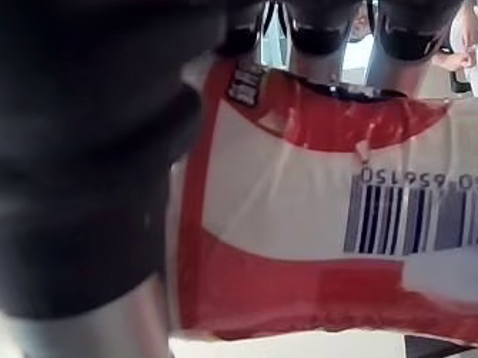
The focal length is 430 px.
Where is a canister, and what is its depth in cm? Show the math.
Location: (403, 228)
Edge pixels: (389, 328), (412, 99)
Span in pixels = √((412 - 389)² + (328 - 99)²) = 230 px
Actual span ≈ 5.1 cm
Depth = focal length × actual span / span in pixels = 430 × 5.1 / 230 = 9.5 cm
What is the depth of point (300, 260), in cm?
9.0
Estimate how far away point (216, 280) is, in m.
0.089
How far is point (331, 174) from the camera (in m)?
0.091
